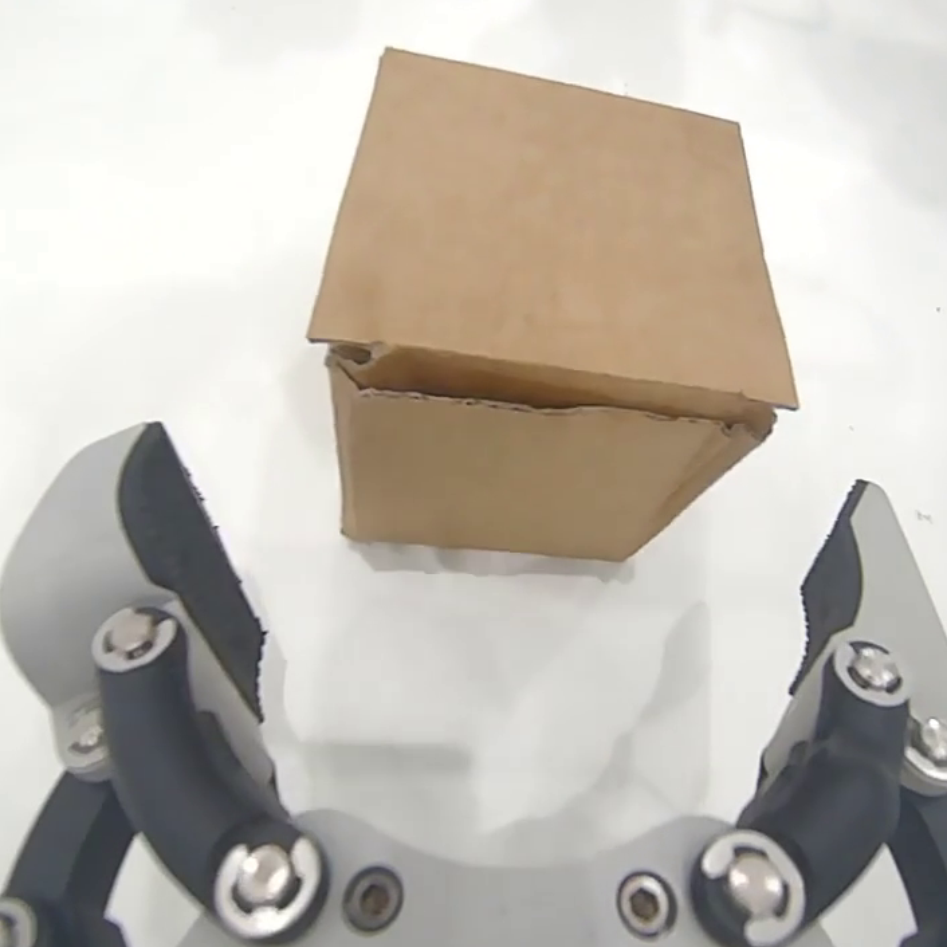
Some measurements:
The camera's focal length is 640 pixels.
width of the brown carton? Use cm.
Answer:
7.9 cm
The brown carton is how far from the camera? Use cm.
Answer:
10.6 cm
